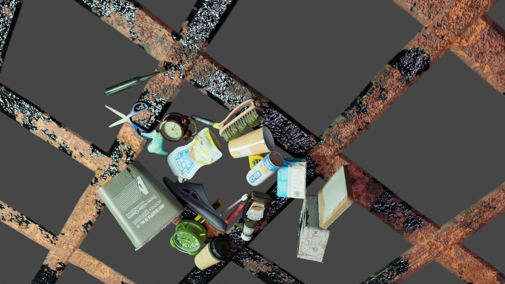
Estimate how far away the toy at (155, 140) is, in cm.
115.5
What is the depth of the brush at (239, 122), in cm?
105.9
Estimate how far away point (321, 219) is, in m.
1.039
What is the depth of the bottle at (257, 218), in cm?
122.7
